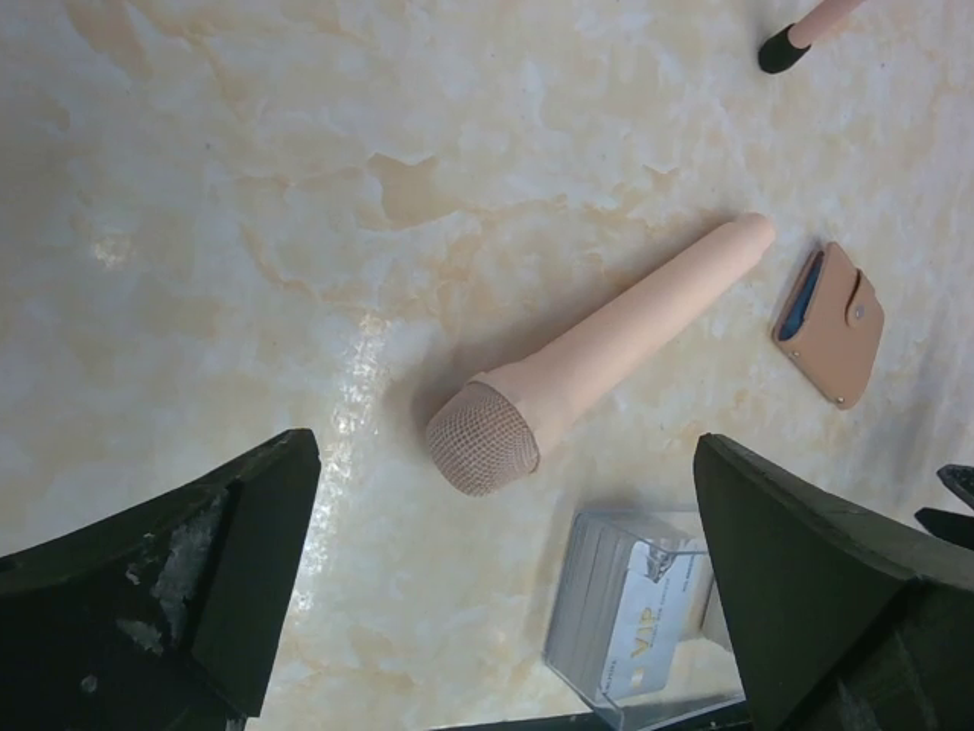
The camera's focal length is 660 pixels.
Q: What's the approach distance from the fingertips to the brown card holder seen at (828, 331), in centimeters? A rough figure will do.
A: 22
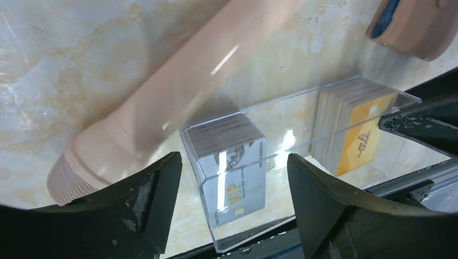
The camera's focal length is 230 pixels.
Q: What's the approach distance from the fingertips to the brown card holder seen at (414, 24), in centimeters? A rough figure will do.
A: 12
